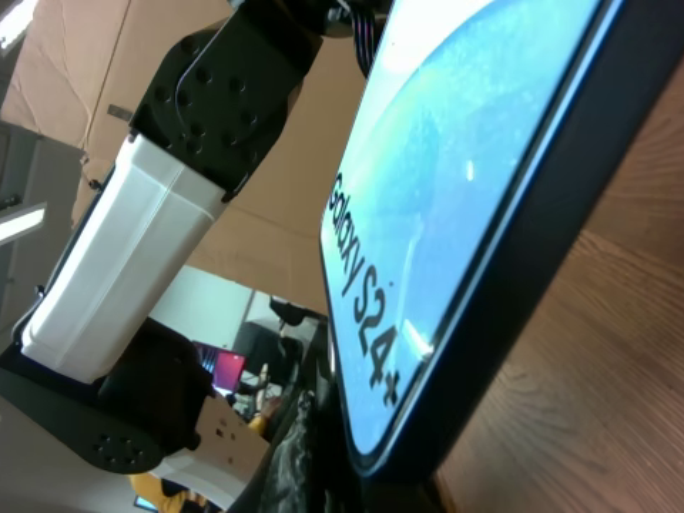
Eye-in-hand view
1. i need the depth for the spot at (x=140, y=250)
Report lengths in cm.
The depth is 24.9cm.
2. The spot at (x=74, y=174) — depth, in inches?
Maybe 144.6in.
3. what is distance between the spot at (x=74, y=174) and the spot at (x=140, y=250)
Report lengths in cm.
The distance is about 402.5cm.
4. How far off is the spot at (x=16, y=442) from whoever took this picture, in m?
3.895m from the camera.
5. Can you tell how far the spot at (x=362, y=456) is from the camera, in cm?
It's about 6.7cm away.
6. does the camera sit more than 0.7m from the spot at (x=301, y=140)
Yep
